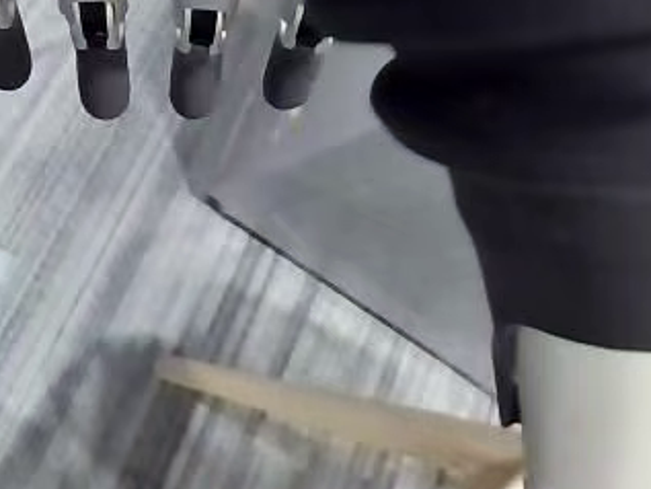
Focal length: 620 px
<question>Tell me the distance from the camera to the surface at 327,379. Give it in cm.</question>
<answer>72.6 cm.</answer>
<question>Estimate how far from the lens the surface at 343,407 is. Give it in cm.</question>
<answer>38.2 cm.</answer>
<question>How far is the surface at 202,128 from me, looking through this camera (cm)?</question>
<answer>65.8 cm.</answer>
